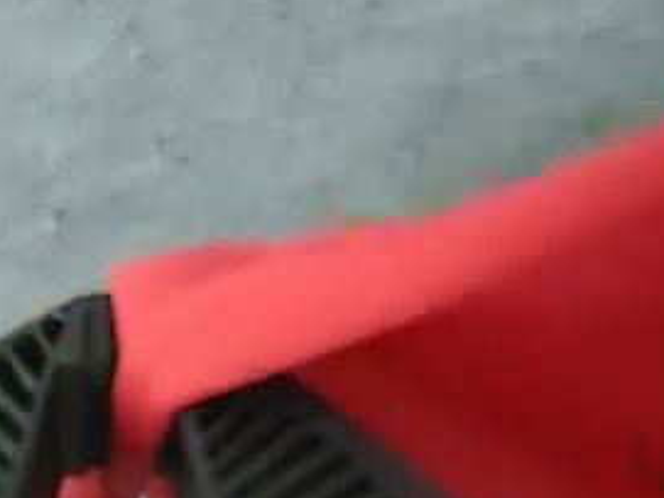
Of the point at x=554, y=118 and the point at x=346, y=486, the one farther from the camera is the point at x=554, y=118.
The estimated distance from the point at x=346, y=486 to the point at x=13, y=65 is 10.6 in.
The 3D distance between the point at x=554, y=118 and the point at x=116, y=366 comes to 7.6 in.
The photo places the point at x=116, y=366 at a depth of 4.8 in.
